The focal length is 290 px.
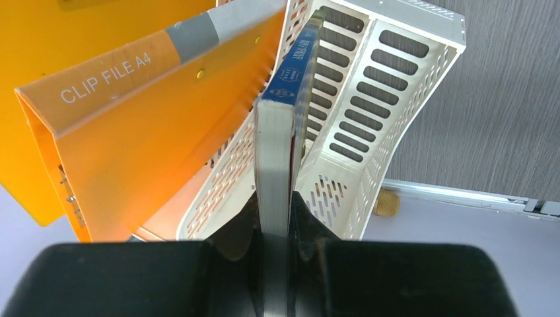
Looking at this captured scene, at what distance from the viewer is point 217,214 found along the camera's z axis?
36.5cm

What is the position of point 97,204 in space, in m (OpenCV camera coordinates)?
(-0.139, 0.034, 0.215)

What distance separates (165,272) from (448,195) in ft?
1.661

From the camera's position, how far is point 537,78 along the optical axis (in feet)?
0.994

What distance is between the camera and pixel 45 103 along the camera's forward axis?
12.5cm

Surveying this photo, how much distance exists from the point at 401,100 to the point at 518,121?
0.135m

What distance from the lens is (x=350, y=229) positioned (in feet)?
1.155

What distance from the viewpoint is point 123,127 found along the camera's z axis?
178 millimetres

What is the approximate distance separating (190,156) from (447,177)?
14.53 inches

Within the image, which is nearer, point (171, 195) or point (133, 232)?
point (133, 232)

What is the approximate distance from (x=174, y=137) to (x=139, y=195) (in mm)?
71

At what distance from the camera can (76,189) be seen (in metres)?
0.180

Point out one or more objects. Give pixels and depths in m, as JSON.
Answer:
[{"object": "white slotted plastic tray", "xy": [383, 99], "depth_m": 0.386}, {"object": "orange plastic clip file", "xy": [132, 132], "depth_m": 0.191}, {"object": "thick blue-spined paperback book", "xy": [272, 152], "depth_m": 0.083}]

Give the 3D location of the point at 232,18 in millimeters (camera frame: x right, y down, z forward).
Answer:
(-37, -110, 223)

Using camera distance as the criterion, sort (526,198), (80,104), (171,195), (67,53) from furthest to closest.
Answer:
(526,198) > (171,195) > (67,53) > (80,104)

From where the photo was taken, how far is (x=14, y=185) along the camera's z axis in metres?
0.269

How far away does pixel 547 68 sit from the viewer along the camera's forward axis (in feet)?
0.969
